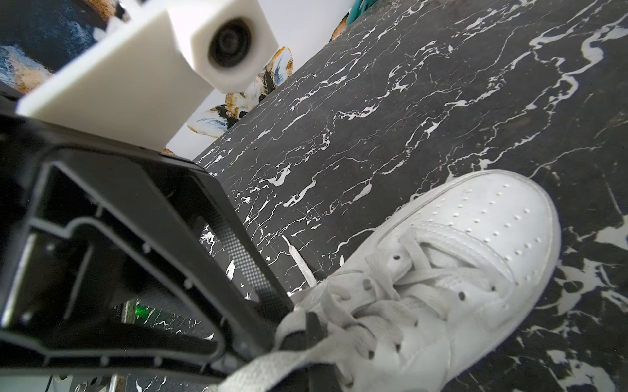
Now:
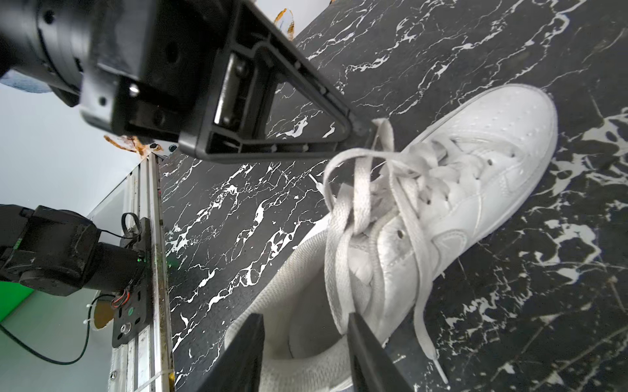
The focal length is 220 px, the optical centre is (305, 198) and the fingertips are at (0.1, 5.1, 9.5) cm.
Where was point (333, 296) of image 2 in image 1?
out of view
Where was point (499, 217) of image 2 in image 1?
[483, 350]
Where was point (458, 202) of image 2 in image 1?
[416, 352]
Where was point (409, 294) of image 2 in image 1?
out of view
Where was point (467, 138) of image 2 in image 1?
[440, 247]
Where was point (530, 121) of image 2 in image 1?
[520, 232]
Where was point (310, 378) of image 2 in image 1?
out of view
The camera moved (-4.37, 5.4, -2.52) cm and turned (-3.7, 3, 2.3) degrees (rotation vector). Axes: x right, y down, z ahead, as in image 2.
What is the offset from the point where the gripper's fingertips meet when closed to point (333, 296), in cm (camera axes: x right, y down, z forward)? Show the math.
Match in image 1: out of view, so can't triangulate
Depth ≈ 11.7 cm
Right of the camera ≈ 1.5 cm
Down from the camera ≈ 4.9 cm
Offset = (right, down, depth) - fingertips = (1.5, 4.9, 11.7) - (0.1, 5.1, 9.5) = (1.4, -0.2, 2.2) cm
Would closing now pinch that exact spot? no
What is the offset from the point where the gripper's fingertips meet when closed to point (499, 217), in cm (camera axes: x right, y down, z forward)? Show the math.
Match in image 1: (483, 350)
Lens distortion: small
Corrected for the turn = (483, 350) rotated by (3.7, -3, -2.3) degrees = (463, 318)
Parallax in y = 318 - 217 = 101 px
Pixels from centre = 318 - 198 = 120 px
Depth = (focal length · move down - pixels from centre · move ahead) / parallax = (220 · 5.4 - 120 · (-2.52)) / 101 = (1188 - (-302.4)) / 101 = 1490.4 / 101 = 14.8 cm
Right of the camera ≈ 13.2 cm
Down from the camera ≈ 1.2 cm
Offset = (right, down, depth) - fingertips = (13.2, 1.2, 14.8) - (0.1, 5.1, 9.5) = (13.1, -3.9, 5.3) cm
Would closing now pinch that exact spot? no
